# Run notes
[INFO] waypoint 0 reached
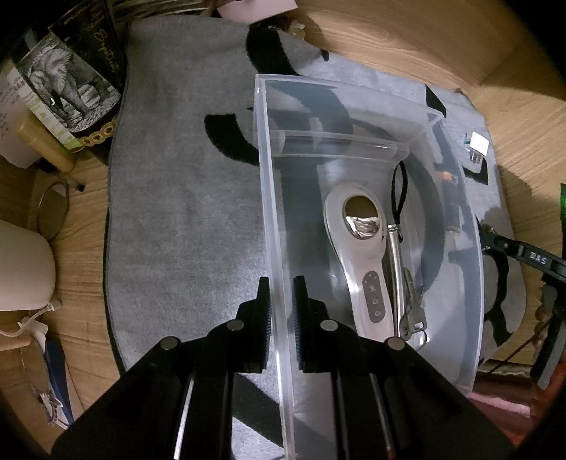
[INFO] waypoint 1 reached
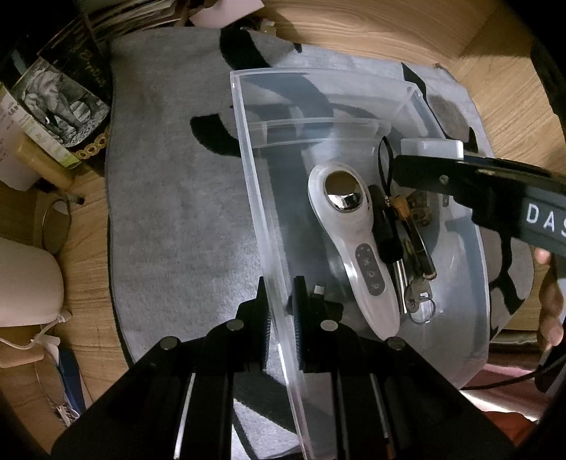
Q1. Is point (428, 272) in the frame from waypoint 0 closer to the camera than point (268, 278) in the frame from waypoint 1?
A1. no

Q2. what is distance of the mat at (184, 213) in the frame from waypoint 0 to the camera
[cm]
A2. 15.8

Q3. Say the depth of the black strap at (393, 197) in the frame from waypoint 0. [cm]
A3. 18.8

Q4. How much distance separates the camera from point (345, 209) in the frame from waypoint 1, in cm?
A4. 14.3

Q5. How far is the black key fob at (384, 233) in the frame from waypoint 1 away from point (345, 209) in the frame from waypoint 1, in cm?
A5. 3.8

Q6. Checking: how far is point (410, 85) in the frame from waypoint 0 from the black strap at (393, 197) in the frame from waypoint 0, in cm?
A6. 19.3

